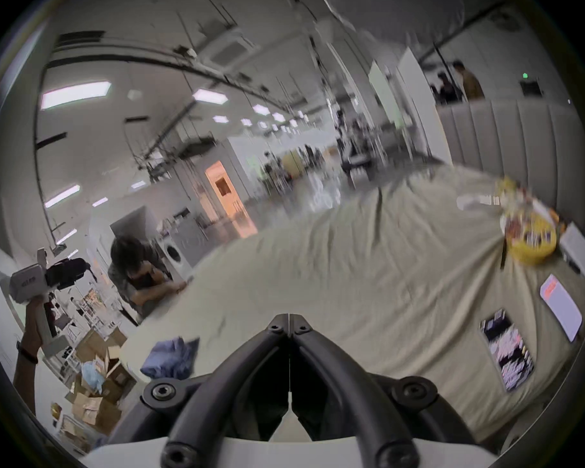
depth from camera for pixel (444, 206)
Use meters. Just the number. 0.522
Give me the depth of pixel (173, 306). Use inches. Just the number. 32.0
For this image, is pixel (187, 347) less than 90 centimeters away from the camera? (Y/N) Y
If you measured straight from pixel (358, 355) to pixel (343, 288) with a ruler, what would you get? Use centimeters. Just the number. 19.6
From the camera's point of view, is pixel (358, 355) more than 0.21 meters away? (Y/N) Y
